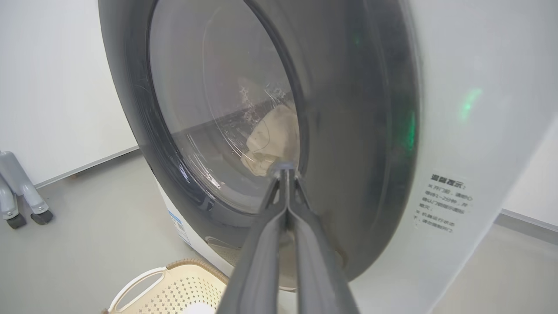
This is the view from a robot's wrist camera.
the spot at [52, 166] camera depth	75 cm.
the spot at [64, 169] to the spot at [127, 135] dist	26 cm.
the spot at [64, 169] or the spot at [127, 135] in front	The spot at [64, 169].
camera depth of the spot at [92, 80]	77 cm.
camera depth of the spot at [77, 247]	59 cm.
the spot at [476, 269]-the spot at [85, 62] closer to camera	The spot at [476, 269].
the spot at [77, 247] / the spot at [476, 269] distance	108 cm.
